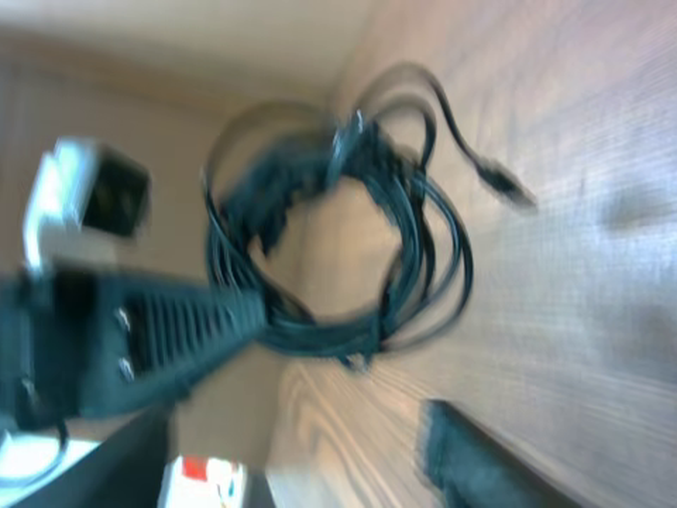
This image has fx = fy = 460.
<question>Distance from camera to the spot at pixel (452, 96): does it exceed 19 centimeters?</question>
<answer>Yep.</answer>
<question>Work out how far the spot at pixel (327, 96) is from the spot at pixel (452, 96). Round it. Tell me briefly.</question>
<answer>Roughly 59 centimeters.</answer>
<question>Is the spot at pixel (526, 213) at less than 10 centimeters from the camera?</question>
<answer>Nope.</answer>
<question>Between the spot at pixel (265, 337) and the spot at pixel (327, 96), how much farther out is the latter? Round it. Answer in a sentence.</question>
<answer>I'd say 76 centimeters.</answer>
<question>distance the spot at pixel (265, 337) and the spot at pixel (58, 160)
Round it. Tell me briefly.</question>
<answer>About 13 centimeters, straight-line.</answer>
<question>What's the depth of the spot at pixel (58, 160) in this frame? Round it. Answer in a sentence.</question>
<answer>The spot at pixel (58, 160) sits about 21 centimeters away.</answer>
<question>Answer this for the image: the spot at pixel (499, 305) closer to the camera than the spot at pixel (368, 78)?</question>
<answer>Yep.</answer>
